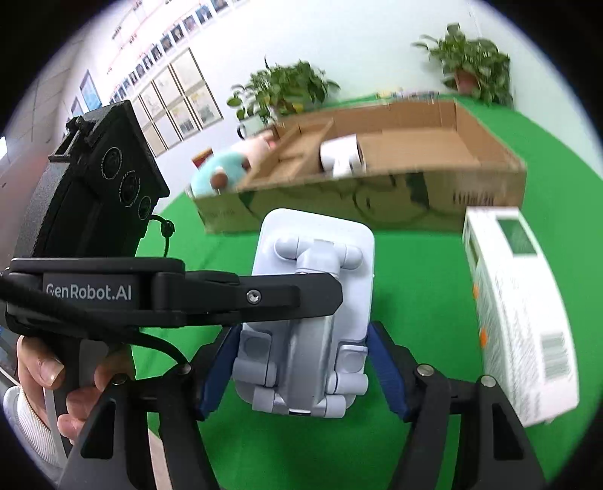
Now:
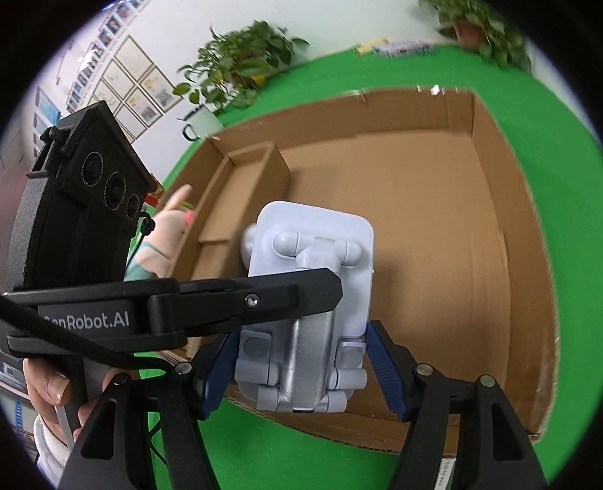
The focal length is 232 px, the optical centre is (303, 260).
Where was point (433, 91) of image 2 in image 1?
[432, 102]
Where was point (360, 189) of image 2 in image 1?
[388, 148]
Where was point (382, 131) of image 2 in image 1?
[399, 128]
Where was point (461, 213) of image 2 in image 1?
[450, 154]
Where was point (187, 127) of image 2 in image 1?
[241, 127]
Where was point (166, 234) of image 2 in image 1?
[258, 145]
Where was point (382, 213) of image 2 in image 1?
[403, 154]
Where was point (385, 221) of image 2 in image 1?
[405, 156]
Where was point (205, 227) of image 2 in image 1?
[284, 153]
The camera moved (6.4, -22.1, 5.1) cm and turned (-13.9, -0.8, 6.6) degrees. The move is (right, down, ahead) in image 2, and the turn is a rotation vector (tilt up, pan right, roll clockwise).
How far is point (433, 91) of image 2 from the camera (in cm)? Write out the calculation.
Match in image 1: (432, 102)
Lens distortion: too large to triangulate
Depth by eye ≈ 19.6 cm
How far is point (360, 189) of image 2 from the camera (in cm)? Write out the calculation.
Match in image 1: (388, 148)
Lens distortion: too large to triangulate
Depth by eye ≈ 25.2 cm
